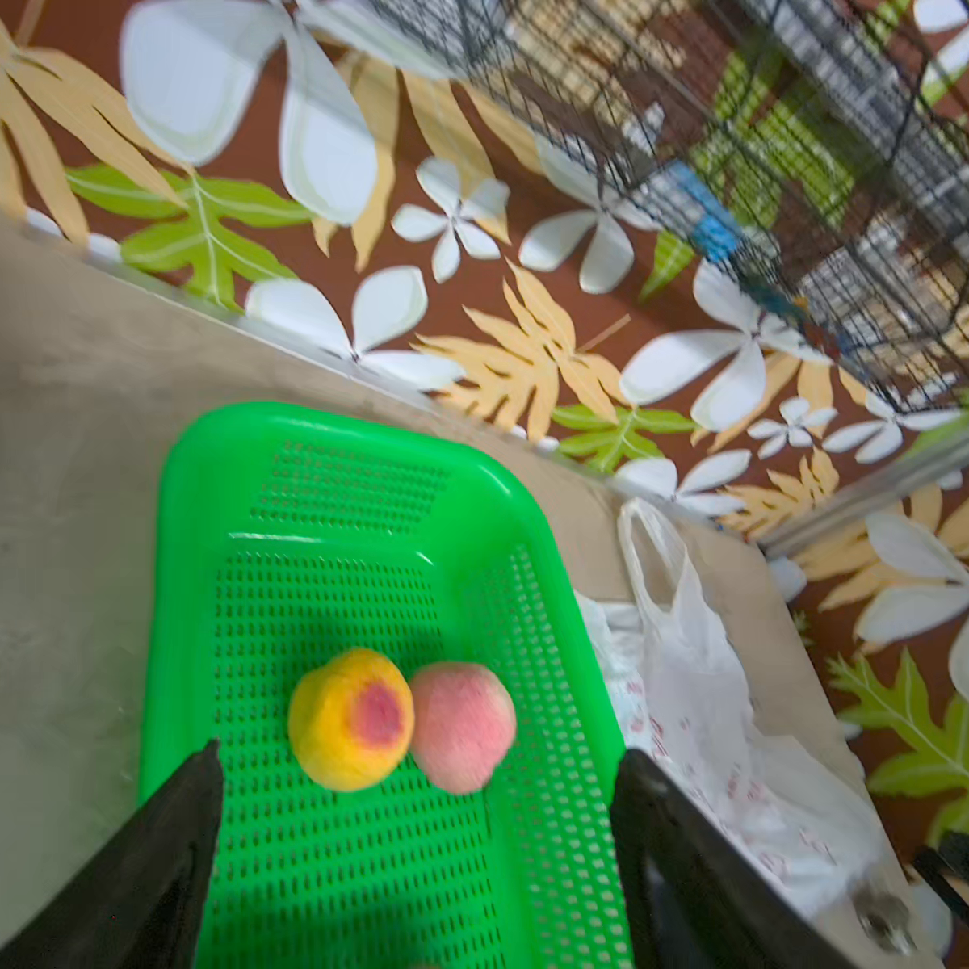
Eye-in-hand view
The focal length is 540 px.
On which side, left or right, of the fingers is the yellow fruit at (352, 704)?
Left.
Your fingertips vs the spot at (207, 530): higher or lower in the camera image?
Lower.
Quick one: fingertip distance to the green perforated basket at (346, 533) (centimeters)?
~32.0 centimeters.
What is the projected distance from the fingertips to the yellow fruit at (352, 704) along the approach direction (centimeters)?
~14.3 centimeters.
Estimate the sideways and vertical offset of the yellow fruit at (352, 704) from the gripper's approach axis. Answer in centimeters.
3.8 centimeters to the left / 14.3 centimeters down.
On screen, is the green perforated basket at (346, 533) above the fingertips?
Yes.
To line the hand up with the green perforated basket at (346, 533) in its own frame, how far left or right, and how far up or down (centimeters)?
5.9 centimeters to the left / 13.3 centimeters down.
